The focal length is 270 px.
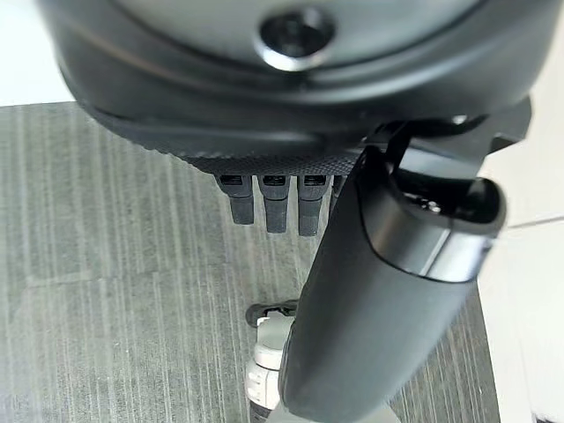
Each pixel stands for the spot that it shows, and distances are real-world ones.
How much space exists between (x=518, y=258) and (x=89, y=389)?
934 mm

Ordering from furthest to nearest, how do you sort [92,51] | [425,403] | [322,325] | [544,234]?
[425,403] → [544,234] → [322,325] → [92,51]

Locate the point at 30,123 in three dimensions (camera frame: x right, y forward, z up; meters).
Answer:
(-0.549, 0.552, 0.204)

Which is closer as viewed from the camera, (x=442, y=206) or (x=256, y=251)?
(x=442, y=206)

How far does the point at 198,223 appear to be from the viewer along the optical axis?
58.8 centimetres

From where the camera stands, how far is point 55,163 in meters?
0.553

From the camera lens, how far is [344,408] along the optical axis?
0.264 ft

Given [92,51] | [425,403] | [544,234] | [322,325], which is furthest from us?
[425,403]

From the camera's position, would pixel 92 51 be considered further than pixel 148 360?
No

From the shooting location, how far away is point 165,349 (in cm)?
56.2

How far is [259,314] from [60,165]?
0.516m

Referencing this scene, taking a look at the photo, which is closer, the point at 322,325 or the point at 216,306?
the point at 322,325

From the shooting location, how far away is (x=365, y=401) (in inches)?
3.04

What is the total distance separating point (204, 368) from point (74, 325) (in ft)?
0.898

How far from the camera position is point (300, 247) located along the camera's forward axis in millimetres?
622

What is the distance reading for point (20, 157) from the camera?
0.543 metres

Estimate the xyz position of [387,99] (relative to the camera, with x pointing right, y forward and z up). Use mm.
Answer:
(18, 51, 23)

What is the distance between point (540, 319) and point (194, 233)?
744 millimetres

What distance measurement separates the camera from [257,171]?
0.102 m

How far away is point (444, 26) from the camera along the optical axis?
0.138ft

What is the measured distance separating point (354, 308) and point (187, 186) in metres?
0.591

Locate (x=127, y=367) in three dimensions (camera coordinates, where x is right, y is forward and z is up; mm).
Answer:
(-342, 549, -298)

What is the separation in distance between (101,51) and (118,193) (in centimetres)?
62.1
